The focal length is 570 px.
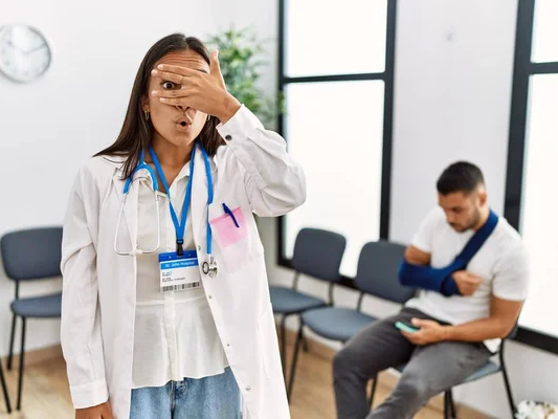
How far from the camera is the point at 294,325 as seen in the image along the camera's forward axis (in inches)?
165

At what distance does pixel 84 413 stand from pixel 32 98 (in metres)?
2.74

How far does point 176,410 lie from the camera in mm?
1393

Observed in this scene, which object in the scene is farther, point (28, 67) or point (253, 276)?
point (28, 67)

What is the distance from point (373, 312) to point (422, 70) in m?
1.46

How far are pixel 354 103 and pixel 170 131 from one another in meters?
2.47

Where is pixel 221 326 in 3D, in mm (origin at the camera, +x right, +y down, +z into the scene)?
(-137, 277, 1363)

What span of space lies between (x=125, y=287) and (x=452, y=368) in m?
1.59

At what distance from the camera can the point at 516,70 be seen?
268 cm

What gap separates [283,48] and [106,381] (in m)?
3.24

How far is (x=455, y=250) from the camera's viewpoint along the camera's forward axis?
2.58 metres

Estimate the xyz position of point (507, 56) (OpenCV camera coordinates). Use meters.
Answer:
(1.08, -0.73, 2.71)

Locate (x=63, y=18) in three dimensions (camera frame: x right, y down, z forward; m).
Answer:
(-1.36, -1.20, 3.62)

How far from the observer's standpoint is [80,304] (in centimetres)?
133

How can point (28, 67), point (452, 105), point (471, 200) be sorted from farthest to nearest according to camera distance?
point (28, 67)
point (452, 105)
point (471, 200)

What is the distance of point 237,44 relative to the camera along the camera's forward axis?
13.0ft

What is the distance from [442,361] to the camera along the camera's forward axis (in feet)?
7.81

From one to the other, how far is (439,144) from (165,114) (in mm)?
2058

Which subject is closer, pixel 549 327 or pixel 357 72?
pixel 549 327

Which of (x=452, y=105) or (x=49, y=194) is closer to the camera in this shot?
(x=452, y=105)

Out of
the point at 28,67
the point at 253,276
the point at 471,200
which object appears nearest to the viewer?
the point at 253,276

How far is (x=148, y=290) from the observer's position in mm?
1345

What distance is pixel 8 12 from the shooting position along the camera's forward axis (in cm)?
345
